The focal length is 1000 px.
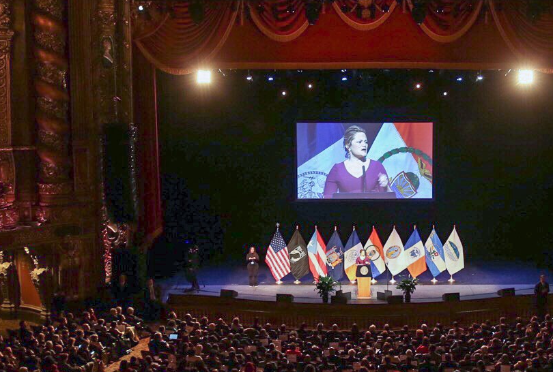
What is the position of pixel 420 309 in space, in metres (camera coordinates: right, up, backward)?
(3.53, -3.05, -24.20)

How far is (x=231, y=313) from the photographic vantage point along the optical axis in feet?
82.0

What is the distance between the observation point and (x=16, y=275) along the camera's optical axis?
24599mm

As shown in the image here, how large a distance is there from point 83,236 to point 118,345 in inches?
197

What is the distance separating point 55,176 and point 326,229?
9.06m

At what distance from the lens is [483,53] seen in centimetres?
2675

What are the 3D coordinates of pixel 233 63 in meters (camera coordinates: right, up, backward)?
(-1.12, 3.32, -27.22)

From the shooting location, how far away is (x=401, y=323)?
79.0 feet

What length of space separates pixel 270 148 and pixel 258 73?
89.0 inches

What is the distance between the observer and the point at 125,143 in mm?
24889

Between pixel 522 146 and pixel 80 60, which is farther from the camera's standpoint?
pixel 522 146

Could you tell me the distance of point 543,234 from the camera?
29.5 meters

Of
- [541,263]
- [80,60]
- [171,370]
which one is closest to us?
[171,370]

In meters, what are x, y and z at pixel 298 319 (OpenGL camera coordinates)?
(0.55, -3.29, -24.38)

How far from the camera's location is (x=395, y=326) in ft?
78.3

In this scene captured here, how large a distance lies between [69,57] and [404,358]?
11.7 m

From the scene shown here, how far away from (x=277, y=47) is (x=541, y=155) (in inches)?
345

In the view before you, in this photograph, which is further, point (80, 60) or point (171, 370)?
point (80, 60)

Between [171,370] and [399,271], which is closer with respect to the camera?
[171,370]

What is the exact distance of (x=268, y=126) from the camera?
30.4m

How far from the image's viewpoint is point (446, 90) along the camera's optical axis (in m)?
29.8

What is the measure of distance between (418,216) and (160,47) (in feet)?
30.6

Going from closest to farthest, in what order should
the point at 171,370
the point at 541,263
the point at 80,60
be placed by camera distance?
1. the point at 171,370
2. the point at 80,60
3. the point at 541,263
